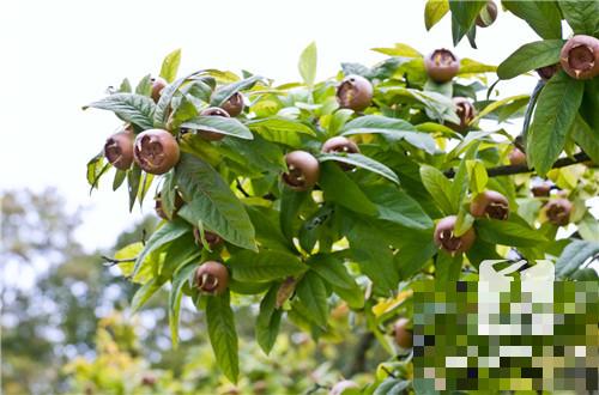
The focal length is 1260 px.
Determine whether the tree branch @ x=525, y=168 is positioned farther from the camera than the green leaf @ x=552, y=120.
yep

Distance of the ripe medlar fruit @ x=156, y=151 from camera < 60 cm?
nope

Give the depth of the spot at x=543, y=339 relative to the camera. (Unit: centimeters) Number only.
77.6

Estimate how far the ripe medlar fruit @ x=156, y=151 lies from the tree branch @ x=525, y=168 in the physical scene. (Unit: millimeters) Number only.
399

